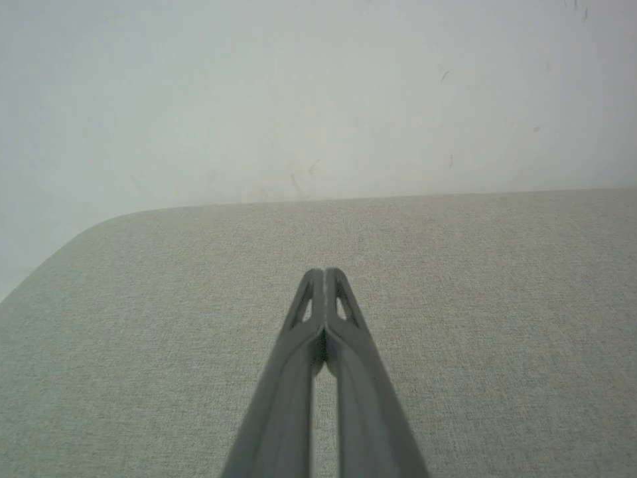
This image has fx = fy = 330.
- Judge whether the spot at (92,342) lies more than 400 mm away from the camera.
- No.
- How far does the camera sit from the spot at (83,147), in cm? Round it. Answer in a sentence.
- The distance from the camera to the spot at (83,147) is 57 cm.
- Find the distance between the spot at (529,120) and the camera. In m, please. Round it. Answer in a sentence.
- The spot at (529,120) lies at roughly 0.48 m from the camera.
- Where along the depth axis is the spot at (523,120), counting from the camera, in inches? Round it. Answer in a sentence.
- The range from the camera to the spot at (523,120) is 19 in.
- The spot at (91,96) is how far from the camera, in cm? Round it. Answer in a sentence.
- The distance from the camera to the spot at (91,96) is 51 cm.
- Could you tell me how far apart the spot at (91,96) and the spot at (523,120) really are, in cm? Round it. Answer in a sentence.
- The spot at (523,120) lies at a distance from the spot at (91,96) of about 68 cm.
